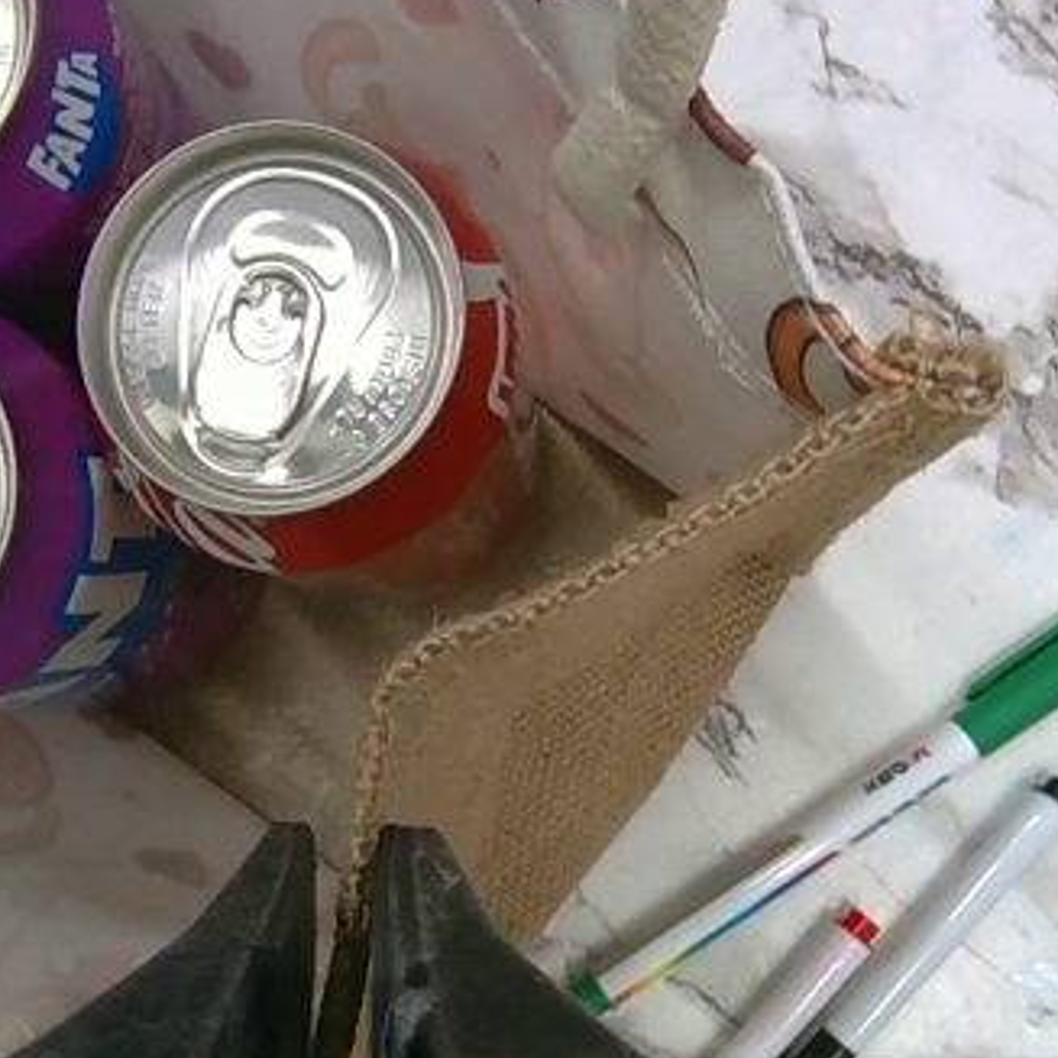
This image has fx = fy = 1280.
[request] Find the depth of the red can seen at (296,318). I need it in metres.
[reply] It's about 0.172 m away.
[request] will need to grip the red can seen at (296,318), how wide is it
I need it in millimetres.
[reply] Somewhere near 61 mm.
